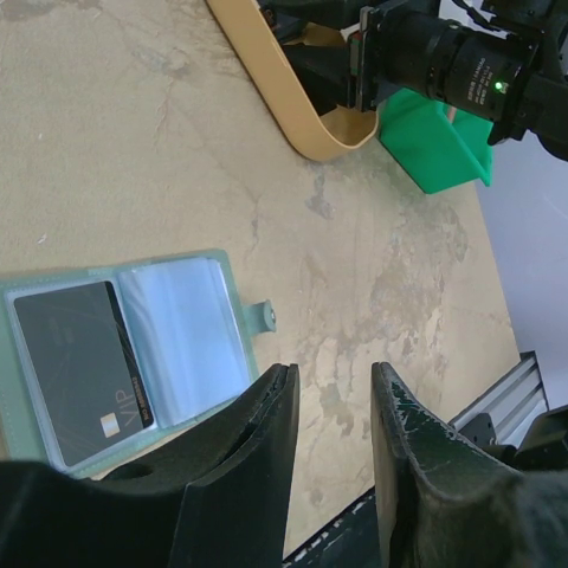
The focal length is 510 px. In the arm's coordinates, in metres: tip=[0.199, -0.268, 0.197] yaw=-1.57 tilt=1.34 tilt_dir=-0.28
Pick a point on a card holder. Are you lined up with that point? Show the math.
Card holder: at (188, 326)
Where the gripper would land if it went straight down: (77, 422)
Gap right in the picture: about 0.054 m
Gap up in the picture: about 0.064 m
Picture right, in the arm's axes = (cos(yaw), sin(yaw)) = (cos(-1.57), sin(-1.57)) = (0.001, -1.000)
Picture up, in the arm's axes = (-sin(yaw), cos(yaw)) = (1.000, 0.001)
Move = gap right * picture right + gap up * picture up = 0.054 * (0.001, -1.000) + 0.064 * (1.000, 0.001) = (0.064, -0.054) m
Goal = tip + move = (0.199, -0.268) + (0.064, -0.054) = (0.263, -0.322) m
Length of the move = sqrt(0.064^2 + (-0.054)^2) = 0.084 m
Lined up (within 0.02 m)? 0.084 >= 0.02, so no
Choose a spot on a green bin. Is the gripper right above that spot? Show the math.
Green bin: at (437, 137)
Where the gripper would land if it went straight down: (77, 422)
Gap right in the picture: about 0.274 m
Gap up in the picture: about 0.311 m
Picture right, in the arm's axes = (cos(yaw), sin(yaw)) = (cos(-1.57), sin(-1.57)) = (0.001, -1.000)
Picture up, in the arm's axes = (-sin(yaw), cos(yaw)) = (1.000, 0.001)
Move = gap right * picture right + gap up * picture up = 0.274 * (0.001, -1.000) + 0.311 * (1.000, 0.001) = (0.311, -0.274) m
Goal = tip + move = (0.199, -0.268) + (0.311, -0.274) = (0.510, -0.542) m
Length of the move = sqrt(0.311^2 + (-0.274)^2) = 0.414 m
Lined up (within 0.02 m)? 0.414 >= 0.02, so no
